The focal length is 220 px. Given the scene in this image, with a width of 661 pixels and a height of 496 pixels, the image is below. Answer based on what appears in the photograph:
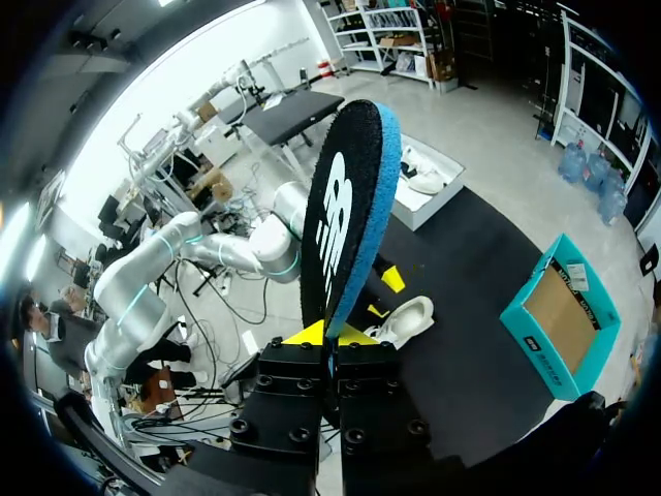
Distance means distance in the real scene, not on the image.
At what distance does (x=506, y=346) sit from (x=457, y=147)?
2.04 meters

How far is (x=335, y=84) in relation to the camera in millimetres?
3677

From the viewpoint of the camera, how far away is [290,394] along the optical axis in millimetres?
68

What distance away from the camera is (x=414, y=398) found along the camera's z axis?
449mm

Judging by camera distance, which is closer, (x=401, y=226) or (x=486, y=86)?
(x=401, y=226)

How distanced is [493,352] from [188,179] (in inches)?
182.43

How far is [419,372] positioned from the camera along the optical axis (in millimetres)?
483

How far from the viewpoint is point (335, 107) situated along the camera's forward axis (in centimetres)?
145.3

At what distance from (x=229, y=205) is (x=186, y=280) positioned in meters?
1.04

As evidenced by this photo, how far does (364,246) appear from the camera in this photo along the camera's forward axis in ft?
0.23

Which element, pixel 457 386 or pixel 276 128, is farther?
pixel 276 128

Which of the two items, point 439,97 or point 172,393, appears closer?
point 172,393

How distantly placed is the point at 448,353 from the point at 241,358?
5.057 feet

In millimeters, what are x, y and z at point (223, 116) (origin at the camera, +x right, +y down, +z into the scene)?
(-1596, -1874, 2530)

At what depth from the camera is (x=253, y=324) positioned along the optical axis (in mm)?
1569

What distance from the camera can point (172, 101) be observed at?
255.4 cm

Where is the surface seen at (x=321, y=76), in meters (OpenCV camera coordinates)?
(-0.246, -3.919, 4.050)
